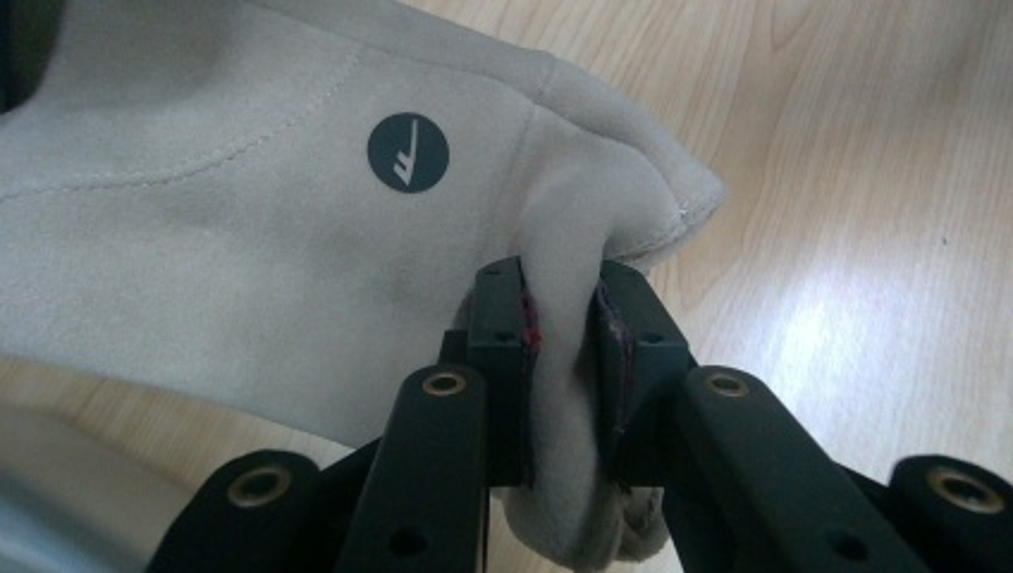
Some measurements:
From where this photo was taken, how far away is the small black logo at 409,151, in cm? Somewhere near 14.3 cm.
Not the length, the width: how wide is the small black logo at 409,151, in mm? roughly 22 mm
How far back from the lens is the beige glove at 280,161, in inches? I'd estimate 5.6 in.
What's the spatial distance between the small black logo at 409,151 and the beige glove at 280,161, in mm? Roughly 36 mm.
